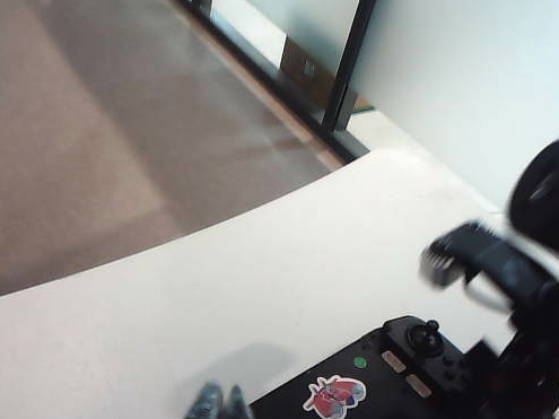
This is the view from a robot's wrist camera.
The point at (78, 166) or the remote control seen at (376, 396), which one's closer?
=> The remote control seen at (376, 396).
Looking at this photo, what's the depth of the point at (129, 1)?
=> 2516 millimeters.
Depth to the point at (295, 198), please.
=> 578 millimeters.
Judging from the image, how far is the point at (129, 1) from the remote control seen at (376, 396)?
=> 2561 millimeters.
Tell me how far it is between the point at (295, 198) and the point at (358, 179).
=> 97 millimeters.
